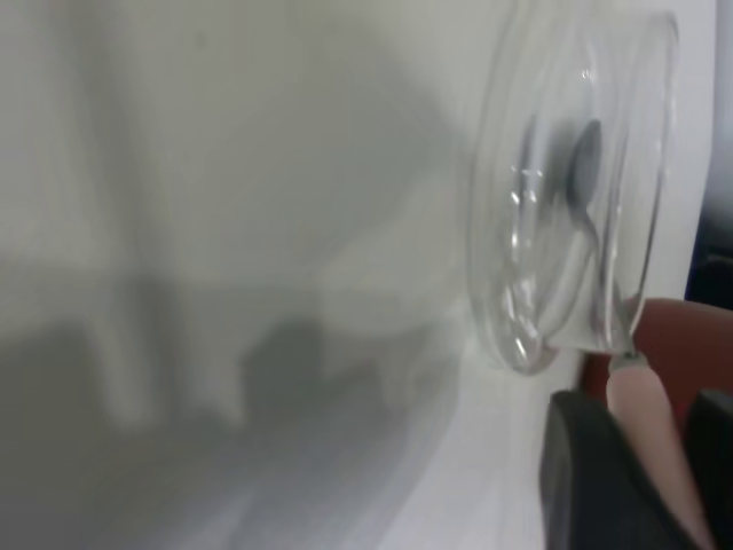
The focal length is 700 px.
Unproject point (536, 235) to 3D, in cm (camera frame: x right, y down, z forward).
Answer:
(4.1, -1.2, 17.7)

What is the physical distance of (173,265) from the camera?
0.069 meters

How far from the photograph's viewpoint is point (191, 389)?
0.245 ft

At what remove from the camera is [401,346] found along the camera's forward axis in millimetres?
120

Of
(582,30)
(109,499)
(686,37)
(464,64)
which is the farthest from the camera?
(686,37)

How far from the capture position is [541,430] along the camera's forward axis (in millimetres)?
227

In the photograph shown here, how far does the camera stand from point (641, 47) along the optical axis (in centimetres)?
26.9

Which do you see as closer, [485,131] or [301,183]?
[301,183]

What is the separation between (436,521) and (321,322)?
78 millimetres

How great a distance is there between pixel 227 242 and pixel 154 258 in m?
0.010

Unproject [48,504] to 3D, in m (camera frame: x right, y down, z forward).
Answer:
(-0.028, 0.019, 0.061)

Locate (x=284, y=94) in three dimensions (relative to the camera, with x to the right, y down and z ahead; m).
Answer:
(-0.010, -0.022, 0.080)

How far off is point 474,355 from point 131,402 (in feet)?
0.328

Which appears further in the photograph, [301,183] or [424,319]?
[424,319]

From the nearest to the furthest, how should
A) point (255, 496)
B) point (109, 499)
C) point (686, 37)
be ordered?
point (109, 499) → point (255, 496) → point (686, 37)

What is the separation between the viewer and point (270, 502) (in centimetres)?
9.3

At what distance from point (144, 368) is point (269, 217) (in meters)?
0.023

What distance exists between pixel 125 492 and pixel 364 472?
0.054m

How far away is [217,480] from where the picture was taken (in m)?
0.081

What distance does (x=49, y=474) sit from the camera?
6.1 centimetres

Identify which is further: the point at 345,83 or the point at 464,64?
the point at 464,64

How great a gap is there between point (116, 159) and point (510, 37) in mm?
100

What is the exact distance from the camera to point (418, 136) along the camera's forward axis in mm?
112
